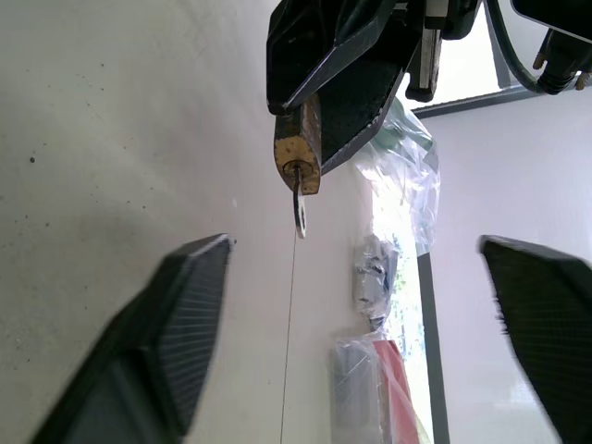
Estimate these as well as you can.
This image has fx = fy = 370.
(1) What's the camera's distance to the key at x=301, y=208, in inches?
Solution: 4.2 inches
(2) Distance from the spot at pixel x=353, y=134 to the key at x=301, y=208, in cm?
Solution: 3.5 centimeters
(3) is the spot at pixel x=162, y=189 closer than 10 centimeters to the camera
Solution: no
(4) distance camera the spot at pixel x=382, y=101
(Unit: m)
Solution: 0.129 meters
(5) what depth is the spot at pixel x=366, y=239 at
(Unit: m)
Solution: 0.517 meters
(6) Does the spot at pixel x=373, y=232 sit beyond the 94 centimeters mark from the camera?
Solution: no
